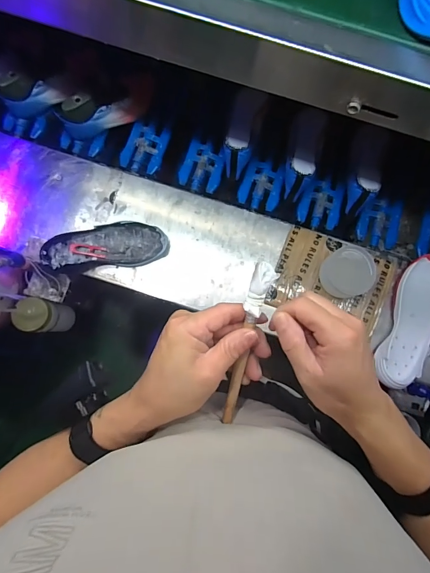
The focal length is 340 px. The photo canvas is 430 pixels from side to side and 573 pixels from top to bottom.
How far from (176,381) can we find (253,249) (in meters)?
0.467

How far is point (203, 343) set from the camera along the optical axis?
30.7 centimetres

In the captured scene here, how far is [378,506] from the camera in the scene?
29.1cm

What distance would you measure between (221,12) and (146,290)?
0.497 metres

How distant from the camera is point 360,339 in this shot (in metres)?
0.278

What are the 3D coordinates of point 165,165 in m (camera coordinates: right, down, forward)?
(-0.115, -0.285, 0.793)

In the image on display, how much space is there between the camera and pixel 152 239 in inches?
28.18

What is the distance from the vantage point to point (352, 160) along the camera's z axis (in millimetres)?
707

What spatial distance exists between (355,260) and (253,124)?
1.190ft

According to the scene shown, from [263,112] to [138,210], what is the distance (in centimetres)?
35.0

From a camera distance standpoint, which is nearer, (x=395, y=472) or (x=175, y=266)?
(x=395, y=472)

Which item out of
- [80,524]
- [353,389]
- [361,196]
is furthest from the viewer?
[361,196]

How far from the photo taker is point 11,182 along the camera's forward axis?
2.512 ft

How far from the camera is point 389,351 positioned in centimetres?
67.5

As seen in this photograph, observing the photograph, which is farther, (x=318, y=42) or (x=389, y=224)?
(x=389, y=224)

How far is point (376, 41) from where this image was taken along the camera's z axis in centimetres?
34.8

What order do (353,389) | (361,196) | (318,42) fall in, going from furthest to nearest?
1. (361,196)
2. (318,42)
3. (353,389)

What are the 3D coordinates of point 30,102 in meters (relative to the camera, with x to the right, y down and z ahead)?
(-0.410, -0.413, 0.772)

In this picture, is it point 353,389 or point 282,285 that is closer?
point 353,389

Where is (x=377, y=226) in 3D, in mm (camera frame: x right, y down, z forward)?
(378, -141, 764)

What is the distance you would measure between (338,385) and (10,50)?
95.5cm

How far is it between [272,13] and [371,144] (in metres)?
0.426

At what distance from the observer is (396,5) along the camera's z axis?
13.75 inches
